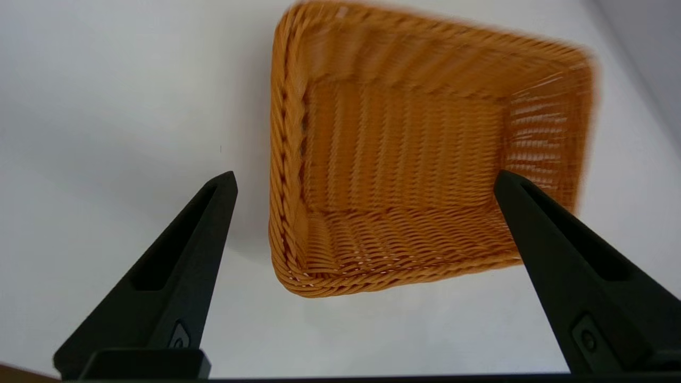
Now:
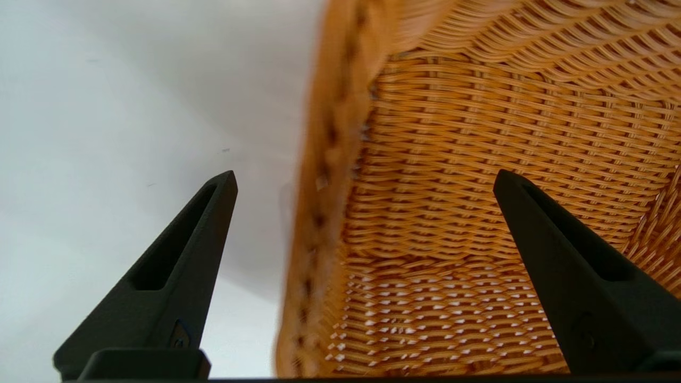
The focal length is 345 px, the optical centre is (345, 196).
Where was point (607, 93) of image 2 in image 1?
[442, 94]
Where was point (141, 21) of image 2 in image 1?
[167, 75]
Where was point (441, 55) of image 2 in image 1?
[340, 78]
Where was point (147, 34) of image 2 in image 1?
[170, 82]
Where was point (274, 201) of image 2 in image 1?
[251, 181]
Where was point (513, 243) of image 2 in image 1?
[417, 200]
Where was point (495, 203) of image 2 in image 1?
[396, 170]
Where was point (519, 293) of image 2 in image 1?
[427, 229]
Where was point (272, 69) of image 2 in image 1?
[242, 96]
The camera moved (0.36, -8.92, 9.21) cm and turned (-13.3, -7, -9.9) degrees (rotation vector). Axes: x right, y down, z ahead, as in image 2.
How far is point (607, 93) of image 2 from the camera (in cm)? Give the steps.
Match in image 1: (442, 94)
Lens distortion: small
Corrected for the turn = (442, 94) rotated by (13.3, 7, 9.9) degrees = (528, 17)
Shift in x = 528 - 607 = -79 px
Pixels from centre = 528 - 345 = 183 px
Depth = (focal length * move right - pixels from centre * move ahead) / shift = (345 * 0.36 - 183 * 9.21) / (-79) = (124.2 - 1685.43) / (-79) = -1561.23 / (-79) = 19.8 cm
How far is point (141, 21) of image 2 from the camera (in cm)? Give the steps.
Match in image 1: (167, 75)
Lens distortion: small
Corrected for the turn = (167, 75) rotated by (13.3, 7, 9.9) degrees = (231, -44)
Shift in x = 231 - 141 = 90 px
Pixels from centre = 231 - 345 = -114 px
Depth = (focal length * move right - pixels from centre * move ahead) / shift = (345 * 0.36 - (-114) * 9.21) / 90 = (124.2 - (-1049.94)) / 90 = 1174.14 / 90 = 13.0 cm
